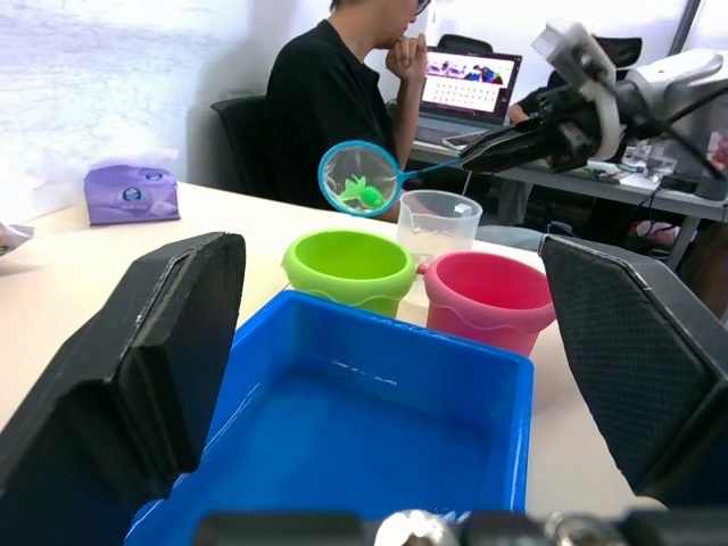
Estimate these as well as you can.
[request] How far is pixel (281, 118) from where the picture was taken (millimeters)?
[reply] approximately 952 mm
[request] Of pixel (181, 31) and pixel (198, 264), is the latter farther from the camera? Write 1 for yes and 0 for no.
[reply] 0
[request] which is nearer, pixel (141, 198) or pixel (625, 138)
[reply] pixel (625, 138)
